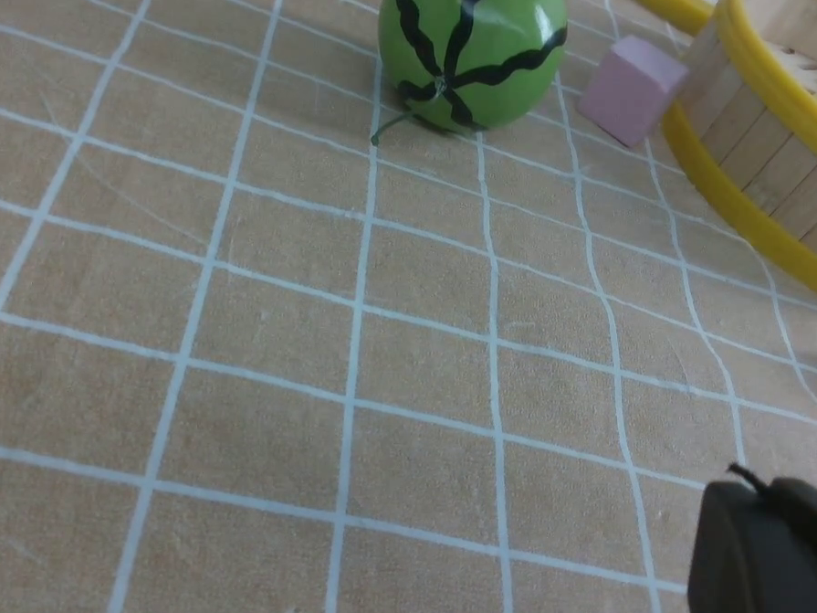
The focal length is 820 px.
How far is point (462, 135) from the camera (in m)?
0.360
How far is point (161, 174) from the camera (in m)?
0.268
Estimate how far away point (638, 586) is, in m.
0.242
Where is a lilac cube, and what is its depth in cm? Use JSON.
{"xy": [631, 91], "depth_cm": 40.0}
